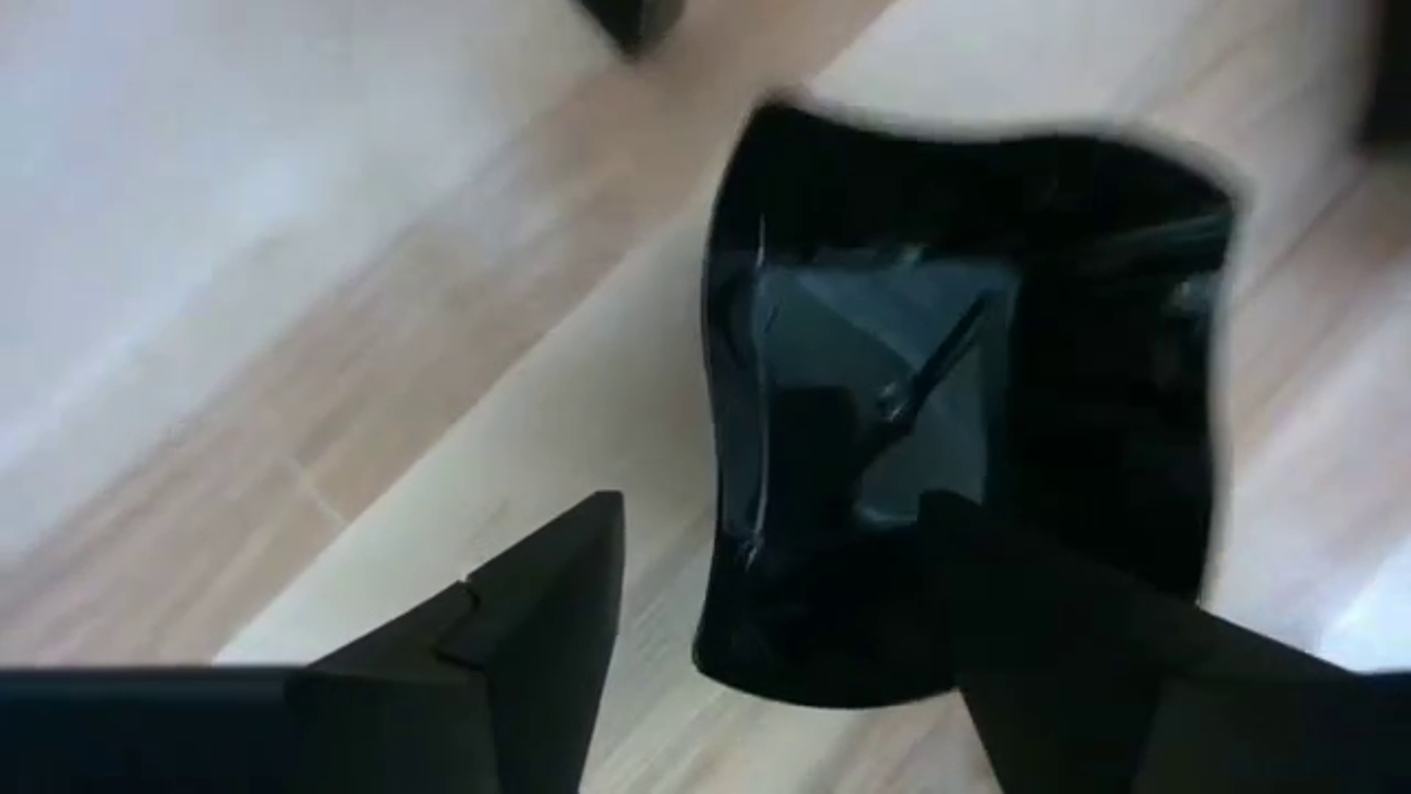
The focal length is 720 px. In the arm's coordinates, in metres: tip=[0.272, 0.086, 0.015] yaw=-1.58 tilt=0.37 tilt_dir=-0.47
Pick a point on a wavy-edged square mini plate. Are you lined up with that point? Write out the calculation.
Wavy-edged square mini plate: pixel (968, 398)
Going straight down, the gripper lands at: (776, 529)
Gap right in the picture ~ 0.030 m
Gap up in the picture ~ 0.019 m
Picture right, in the arm's axes = (cos(yaw), sin(yaw)) = (cos(-1.58), sin(-1.58)) = (-0.009, -1.000)
Picture up, in the arm's axes = (-sin(yaw), cos(yaw)) = (1.000, -0.009)
Move = gap right * picture right + gap up * picture up = 0.030 * (-0.009, -1.000) + 0.019 * (1.000, -0.009) = (0.019, -0.030) m
Target = tip + move = (0.272, 0.086) + (0.019, -0.030) = (0.291, 0.056) m
Length of the move = sqrt(0.019**2 + (-0.030)**2) = 0.036 m
Lined up (within 0.02 m)? 0.036 >= 0.02, so no
